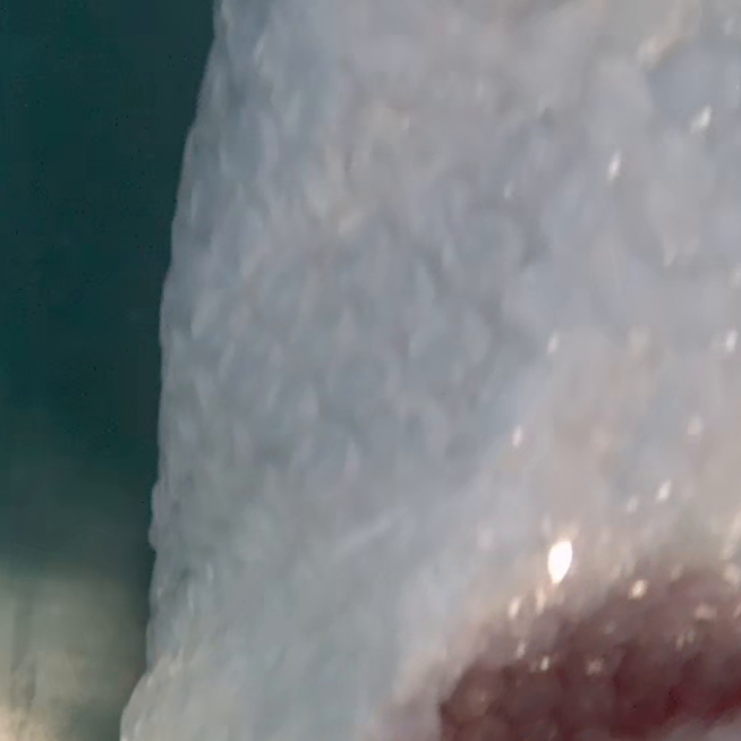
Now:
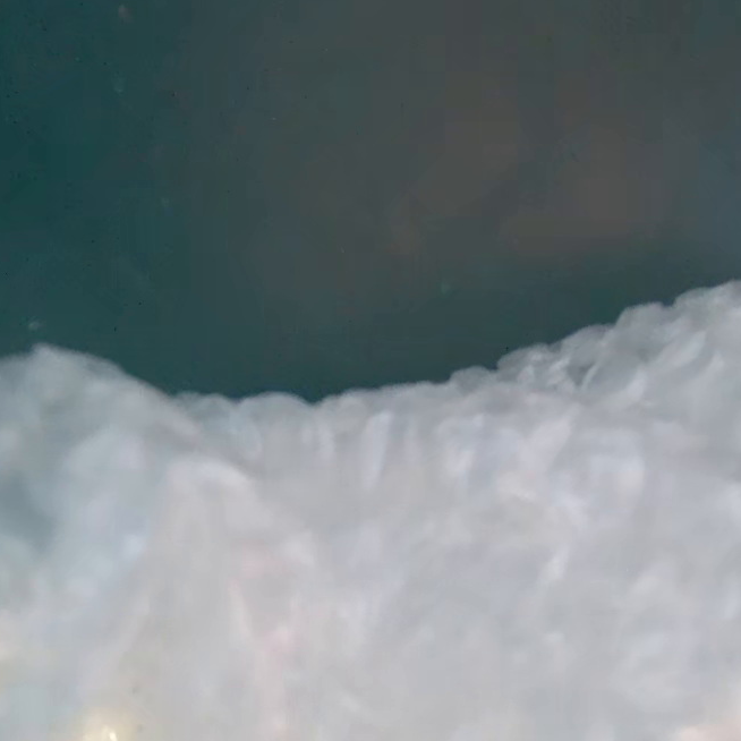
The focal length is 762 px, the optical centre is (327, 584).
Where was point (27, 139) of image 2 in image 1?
[144, 159]
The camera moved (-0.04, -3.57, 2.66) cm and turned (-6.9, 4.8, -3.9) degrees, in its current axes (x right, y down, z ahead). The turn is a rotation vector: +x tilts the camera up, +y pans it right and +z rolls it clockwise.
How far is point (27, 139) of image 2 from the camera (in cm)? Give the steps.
Match in image 1: (144, 159)
Lens distortion: small, but non-square pixels can throw off triangulation
Depth ~ 9.3 cm
